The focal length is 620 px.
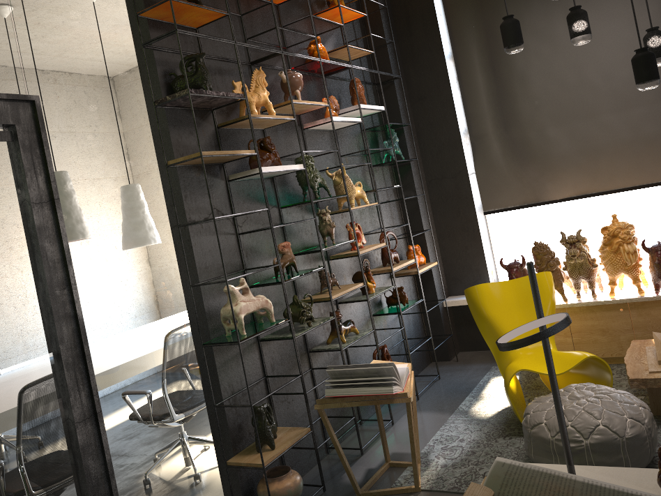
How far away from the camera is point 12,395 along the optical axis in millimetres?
2584

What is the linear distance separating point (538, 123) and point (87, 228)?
408 cm

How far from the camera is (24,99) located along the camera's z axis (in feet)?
8.95

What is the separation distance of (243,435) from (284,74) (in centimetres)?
236

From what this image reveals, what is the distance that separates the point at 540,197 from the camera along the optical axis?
18.4 feet

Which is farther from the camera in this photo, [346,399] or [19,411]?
[346,399]

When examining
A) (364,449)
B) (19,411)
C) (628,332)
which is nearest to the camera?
(19,411)

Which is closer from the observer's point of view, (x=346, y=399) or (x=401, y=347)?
(x=346, y=399)

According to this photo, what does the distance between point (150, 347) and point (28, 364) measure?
2.16ft

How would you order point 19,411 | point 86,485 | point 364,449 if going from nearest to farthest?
point 19,411
point 86,485
point 364,449

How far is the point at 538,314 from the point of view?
5.33ft

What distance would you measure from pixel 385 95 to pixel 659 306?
295 cm

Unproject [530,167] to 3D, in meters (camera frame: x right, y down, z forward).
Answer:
(1.81, -0.73, 5.58)

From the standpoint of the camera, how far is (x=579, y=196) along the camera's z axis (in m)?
5.44

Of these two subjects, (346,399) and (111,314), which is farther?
(346,399)

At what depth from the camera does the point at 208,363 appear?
3534mm

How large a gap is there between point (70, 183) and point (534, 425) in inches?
106

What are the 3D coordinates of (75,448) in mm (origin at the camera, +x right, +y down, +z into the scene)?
(-1140, 896, 2803)

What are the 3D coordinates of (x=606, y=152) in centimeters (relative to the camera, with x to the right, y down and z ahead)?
(236, -82, 527)

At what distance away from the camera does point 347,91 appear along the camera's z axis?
5.35 meters

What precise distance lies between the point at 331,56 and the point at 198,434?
10.6 feet

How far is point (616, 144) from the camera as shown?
206 inches

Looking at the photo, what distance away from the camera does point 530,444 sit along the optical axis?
344cm
